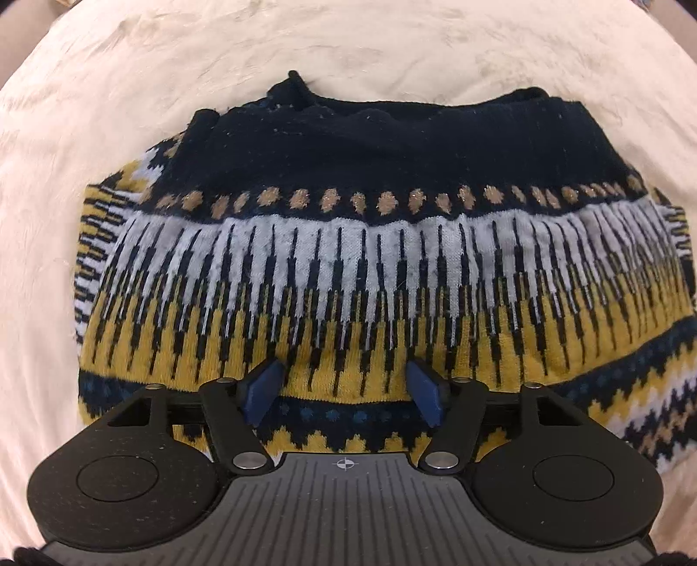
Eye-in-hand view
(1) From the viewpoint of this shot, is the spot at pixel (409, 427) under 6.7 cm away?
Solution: no
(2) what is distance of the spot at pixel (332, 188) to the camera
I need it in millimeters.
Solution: Looks like 156 mm.
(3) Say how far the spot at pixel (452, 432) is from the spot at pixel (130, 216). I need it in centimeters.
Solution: Roughly 19.0 cm.
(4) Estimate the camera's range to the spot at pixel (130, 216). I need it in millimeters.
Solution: Depth: 156 mm.
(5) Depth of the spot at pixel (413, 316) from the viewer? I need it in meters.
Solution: Maybe 0.140 m.
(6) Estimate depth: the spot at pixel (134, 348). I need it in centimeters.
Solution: The camera is 13.2 cm from the spot at pixel (134, 348).
